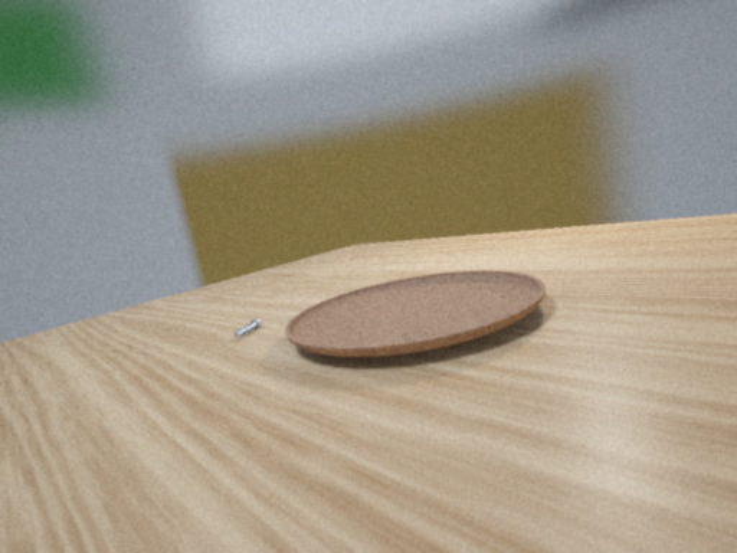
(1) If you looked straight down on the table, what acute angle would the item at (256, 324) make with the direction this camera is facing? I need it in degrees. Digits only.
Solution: 21
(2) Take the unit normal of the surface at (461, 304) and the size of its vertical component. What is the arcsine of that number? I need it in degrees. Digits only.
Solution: 90
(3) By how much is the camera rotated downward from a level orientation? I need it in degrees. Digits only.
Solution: 10
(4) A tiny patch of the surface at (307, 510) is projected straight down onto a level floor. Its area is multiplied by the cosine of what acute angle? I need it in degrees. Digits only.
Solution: 0
